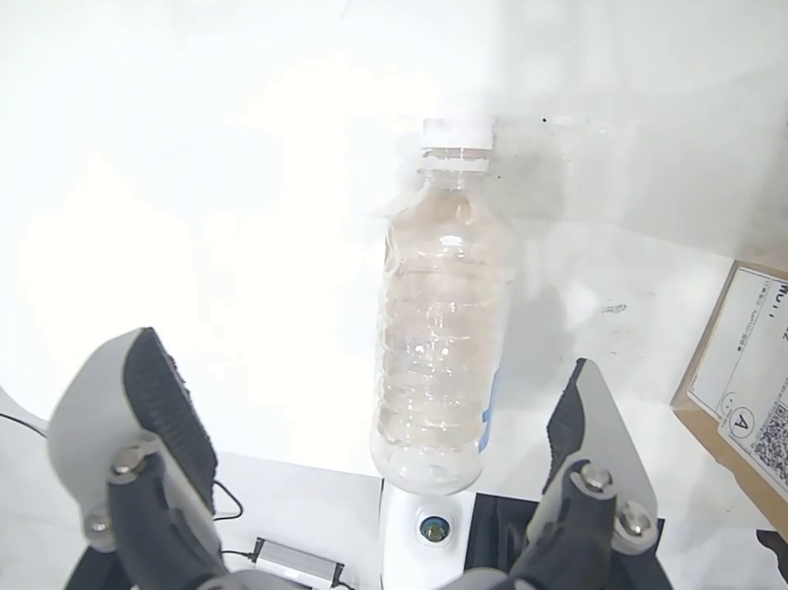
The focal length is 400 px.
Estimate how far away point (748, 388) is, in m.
0.183
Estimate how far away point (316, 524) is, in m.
1.165
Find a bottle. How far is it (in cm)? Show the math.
Location: (449, 251)
Edge pixels: (427, 493), (463, 120)
Apparent span = √((463 − 427)² + (493 − 120)²) = 375 px
Real span ≈ 16.9 cm
Distance from the camera = focal length × real span / apparent span = 400 × 16.9 / 375 = 18.0 cm
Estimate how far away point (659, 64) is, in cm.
17.0
